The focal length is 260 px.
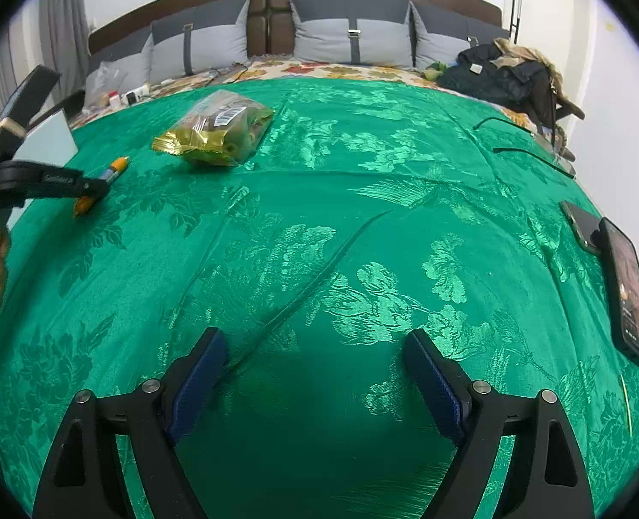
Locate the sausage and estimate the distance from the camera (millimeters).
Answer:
(116, 166), 214 millimeters

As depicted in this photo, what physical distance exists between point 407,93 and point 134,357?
0.52 m

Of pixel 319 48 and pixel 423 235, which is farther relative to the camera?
pixel 319 48

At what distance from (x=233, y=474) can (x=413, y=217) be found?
181 mm

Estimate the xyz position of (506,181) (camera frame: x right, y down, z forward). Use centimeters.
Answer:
(19.5, -8.2, 21.6)

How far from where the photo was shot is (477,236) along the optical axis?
16.3 centimetres

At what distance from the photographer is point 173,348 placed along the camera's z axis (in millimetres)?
113

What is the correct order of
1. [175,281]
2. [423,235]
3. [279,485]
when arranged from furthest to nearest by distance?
[423,235], [175,281], [279,485]

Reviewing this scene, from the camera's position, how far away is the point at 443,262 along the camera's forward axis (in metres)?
0.15

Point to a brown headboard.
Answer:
(274, 4)

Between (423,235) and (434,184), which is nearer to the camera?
(423,235)

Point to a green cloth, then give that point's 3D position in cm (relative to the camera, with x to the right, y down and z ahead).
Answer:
(315,217), at (-0.3, -2.7, 17.1)

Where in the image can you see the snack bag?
(217,135)

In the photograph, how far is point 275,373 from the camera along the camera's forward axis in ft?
0.36

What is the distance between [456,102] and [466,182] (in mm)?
331

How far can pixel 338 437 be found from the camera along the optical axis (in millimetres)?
91

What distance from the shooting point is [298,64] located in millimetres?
895

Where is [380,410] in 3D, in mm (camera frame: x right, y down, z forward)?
(27, 65, 98)

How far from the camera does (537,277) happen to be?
0.461ft

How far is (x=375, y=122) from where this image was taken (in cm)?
28.2

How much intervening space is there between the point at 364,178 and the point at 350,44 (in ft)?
3.66
